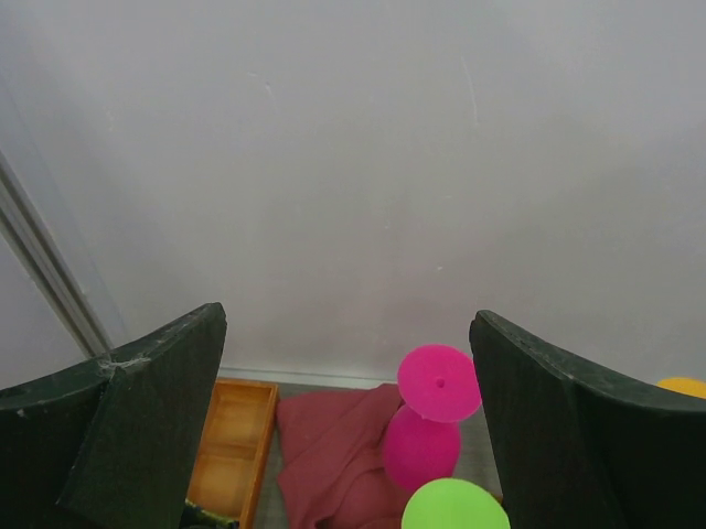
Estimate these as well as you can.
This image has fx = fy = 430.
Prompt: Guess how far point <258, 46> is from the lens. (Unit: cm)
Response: About 36.0 centimeters.

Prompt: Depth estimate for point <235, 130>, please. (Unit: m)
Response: Looks like 0.412 meters.

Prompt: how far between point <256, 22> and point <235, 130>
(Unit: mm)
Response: Approximately 100 millimeters.

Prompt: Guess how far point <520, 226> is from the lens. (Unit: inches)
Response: Roughly 18.4 inches.

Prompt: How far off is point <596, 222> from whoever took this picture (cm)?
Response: Estimated at 45.5 centimeters.

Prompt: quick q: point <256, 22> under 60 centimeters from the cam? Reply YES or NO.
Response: YES.

